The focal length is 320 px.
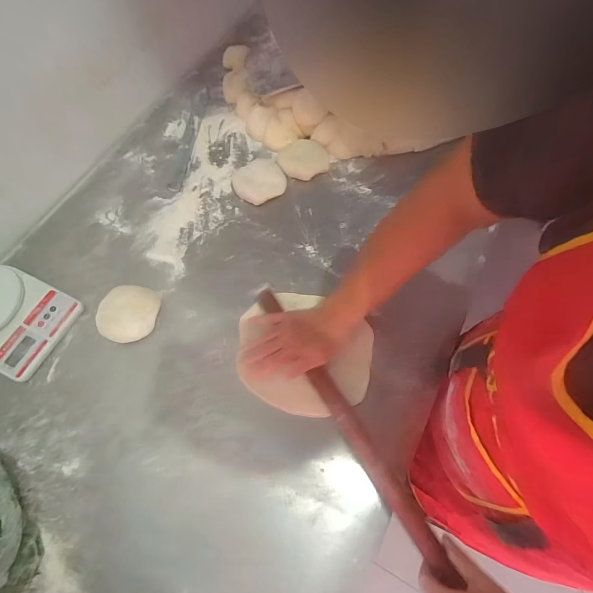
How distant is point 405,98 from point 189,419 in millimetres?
738

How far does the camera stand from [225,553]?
0.380 metres

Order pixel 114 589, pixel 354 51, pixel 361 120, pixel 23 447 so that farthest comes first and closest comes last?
1. pixel 361 120
2. pixel 354 51
3. pixel 23 447
4. pixel 114 589

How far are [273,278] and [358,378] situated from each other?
0.222 metres

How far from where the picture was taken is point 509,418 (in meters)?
0.257

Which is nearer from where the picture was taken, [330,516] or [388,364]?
[330,516]

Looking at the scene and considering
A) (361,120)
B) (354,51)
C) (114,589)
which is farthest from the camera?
(361,120)

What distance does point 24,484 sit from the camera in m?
0.402

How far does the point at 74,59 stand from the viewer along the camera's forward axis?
622mm

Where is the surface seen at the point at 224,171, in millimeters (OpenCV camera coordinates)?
(-153, -259, 679)

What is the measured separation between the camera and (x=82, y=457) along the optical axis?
16.51 inches

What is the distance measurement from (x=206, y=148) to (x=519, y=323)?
0.671 metres

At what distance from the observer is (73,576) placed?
0.361 meters

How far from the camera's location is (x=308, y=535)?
38.7 centimetres

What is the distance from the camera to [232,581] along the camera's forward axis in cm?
36.7

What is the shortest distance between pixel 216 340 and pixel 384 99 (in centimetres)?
59.0

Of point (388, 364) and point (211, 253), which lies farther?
point (211, 253)

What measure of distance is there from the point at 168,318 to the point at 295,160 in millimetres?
512

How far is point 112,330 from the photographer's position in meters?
0.483

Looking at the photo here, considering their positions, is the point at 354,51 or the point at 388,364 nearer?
the point at 388,364

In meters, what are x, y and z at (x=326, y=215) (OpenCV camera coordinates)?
(0.055, -0.154, 0.629)

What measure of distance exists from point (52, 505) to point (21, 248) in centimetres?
45.0

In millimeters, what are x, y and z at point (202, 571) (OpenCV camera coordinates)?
(-121, 355, 370)
